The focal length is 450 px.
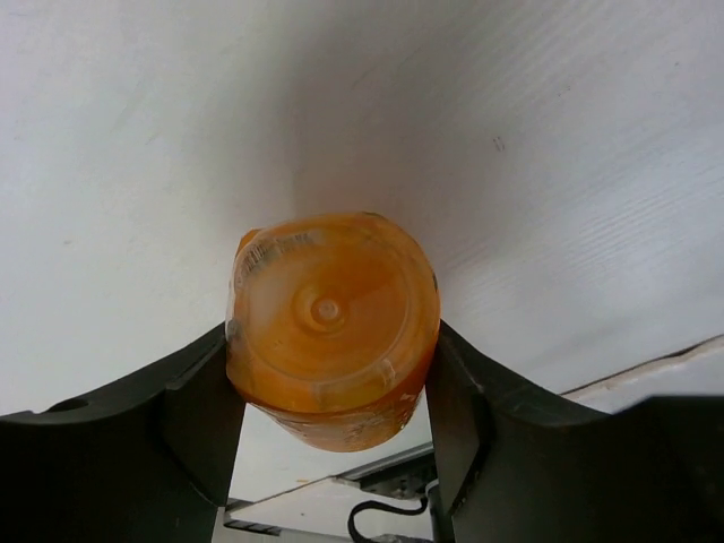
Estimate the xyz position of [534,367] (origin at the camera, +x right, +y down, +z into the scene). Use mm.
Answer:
(108, 55, 265)

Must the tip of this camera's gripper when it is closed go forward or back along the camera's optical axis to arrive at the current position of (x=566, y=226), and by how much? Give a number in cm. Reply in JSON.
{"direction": "forward", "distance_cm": 2.7}

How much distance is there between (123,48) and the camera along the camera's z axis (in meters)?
0.121

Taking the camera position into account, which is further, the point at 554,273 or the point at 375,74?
the point at 554,273

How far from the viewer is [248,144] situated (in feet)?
0.476

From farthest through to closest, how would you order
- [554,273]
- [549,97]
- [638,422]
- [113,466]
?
[554,273] > [549,97] > [113,466] > [638,422]

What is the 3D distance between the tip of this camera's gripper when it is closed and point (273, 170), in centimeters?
5.8

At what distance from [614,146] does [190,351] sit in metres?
0.148

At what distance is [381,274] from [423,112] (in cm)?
5.4

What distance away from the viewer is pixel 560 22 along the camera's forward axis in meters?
0.118

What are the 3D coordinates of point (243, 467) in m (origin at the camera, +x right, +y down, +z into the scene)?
(-0.100, 0.175, 0.404)

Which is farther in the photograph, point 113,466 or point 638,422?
point 113,466

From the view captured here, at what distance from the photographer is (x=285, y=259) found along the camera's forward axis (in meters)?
0.125

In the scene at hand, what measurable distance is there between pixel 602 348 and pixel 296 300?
8.13 inches

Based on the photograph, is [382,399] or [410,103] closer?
[382,399]

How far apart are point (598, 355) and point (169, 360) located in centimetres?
24.2

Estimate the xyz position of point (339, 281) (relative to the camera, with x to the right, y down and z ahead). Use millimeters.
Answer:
(-4, 1, 122)

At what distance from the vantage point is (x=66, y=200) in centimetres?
16.2

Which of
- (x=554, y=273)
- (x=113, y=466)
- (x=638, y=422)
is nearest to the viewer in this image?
(x=638, y=422)

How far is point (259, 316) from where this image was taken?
120 mm

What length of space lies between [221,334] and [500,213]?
4.40 inches

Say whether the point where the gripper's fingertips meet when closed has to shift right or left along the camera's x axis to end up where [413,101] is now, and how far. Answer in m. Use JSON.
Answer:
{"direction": "right", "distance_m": 0.024}

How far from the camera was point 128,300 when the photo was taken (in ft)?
0.682

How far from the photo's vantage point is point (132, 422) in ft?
0.235

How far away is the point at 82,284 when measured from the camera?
198mm

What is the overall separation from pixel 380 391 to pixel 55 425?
74mm

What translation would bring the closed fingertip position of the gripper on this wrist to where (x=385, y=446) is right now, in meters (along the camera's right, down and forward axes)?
(0.032, 0.124, 0.217)
